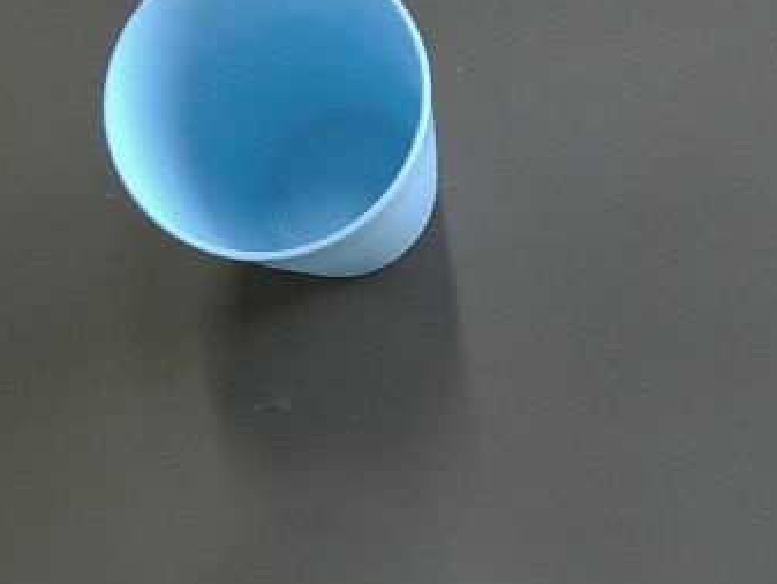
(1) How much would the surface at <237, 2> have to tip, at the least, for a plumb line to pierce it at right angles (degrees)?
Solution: 80
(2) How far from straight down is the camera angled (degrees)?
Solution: 14
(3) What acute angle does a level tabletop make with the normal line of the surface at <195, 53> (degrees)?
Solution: 9
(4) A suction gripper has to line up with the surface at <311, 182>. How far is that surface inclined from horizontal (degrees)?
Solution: 2
